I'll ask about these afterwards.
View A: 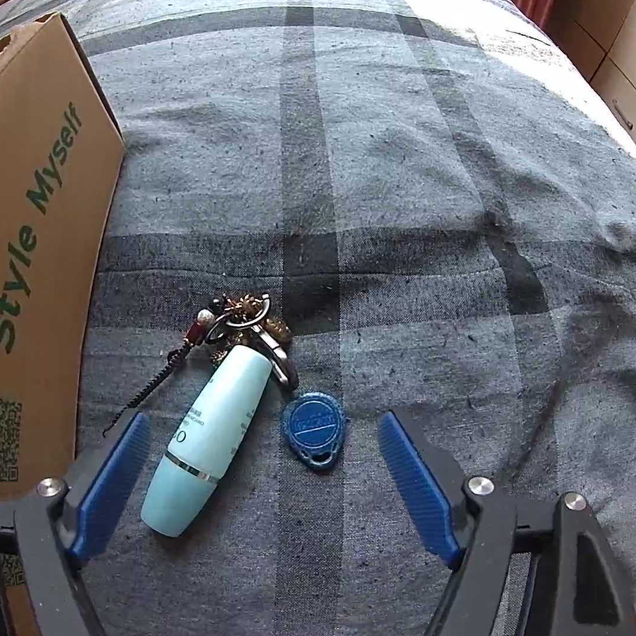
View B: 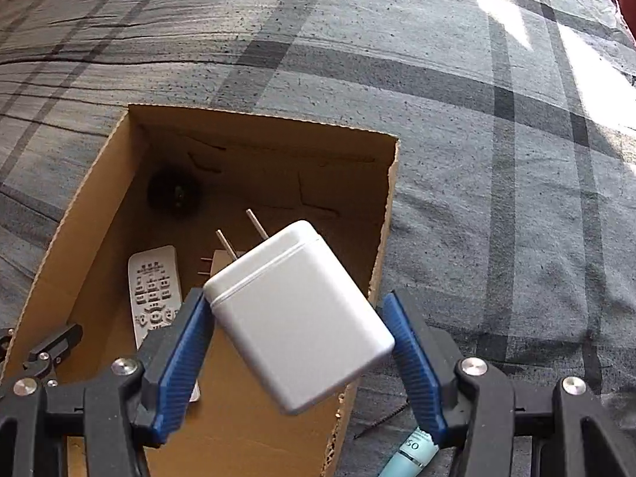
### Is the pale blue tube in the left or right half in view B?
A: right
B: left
A: right

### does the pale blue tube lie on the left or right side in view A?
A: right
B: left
B: left

